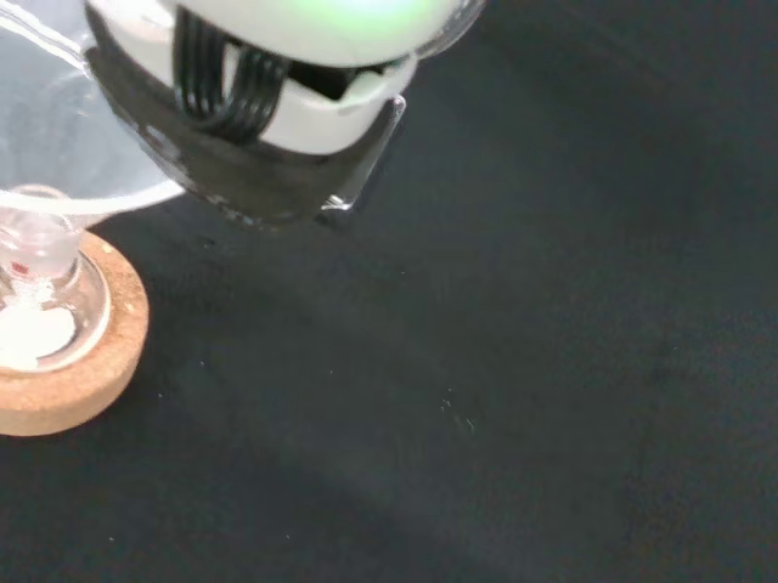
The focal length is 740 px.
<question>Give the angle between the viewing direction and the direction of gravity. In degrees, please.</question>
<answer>36</answer>
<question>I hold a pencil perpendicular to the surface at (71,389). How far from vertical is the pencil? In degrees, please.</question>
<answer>10</answer>
